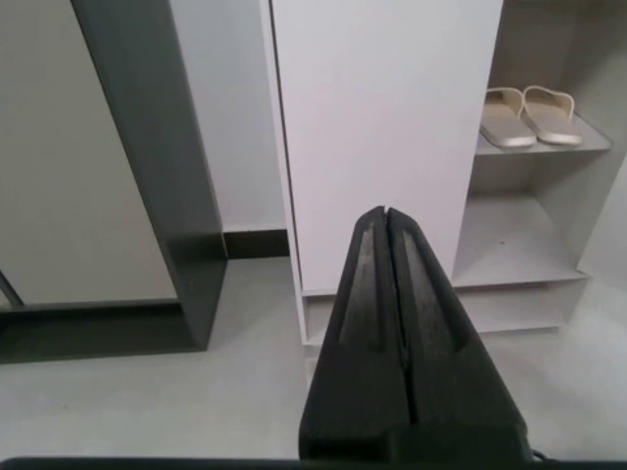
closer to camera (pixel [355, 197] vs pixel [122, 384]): pixel [355, 197]
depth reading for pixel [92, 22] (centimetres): 47
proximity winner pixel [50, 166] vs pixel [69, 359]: pixel [50, 166]
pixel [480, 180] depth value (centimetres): 85
